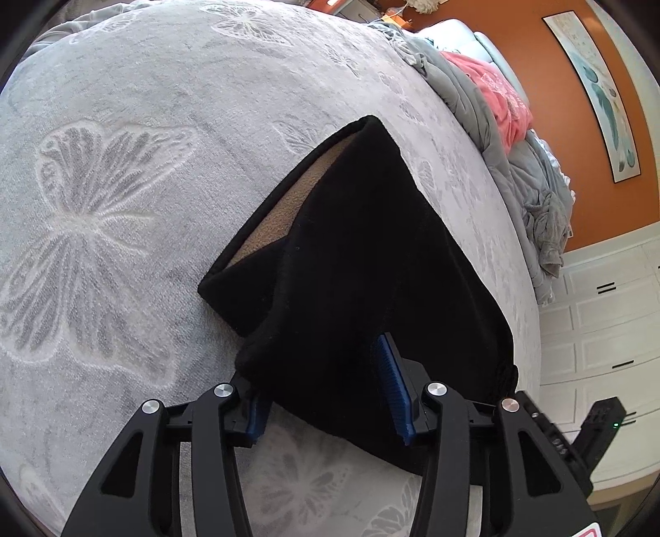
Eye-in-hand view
> Okay, the spot at (457, 111) versus the spot at (495, 228): which one's closer to the camera?
spot at (495, 228)
> The spot at (243, 397): less than 17 cm from camera?
Yes.
> camera to the spot at (173, 93) distance pls
[centimetres] Just the number.
10.2
> Estimate how far from the lens the spot at (177, 272) is. [centimetres] Just the number.
9.6
> Please tell me the depth of the spot at (146, 369) as seen from the camera. [centimetres] Just the number.
7.8
